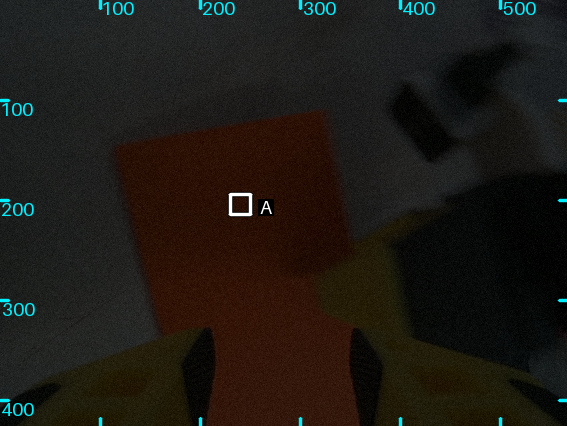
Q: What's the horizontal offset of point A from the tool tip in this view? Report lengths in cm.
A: 2 to the left
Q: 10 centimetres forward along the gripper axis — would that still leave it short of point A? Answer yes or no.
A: No
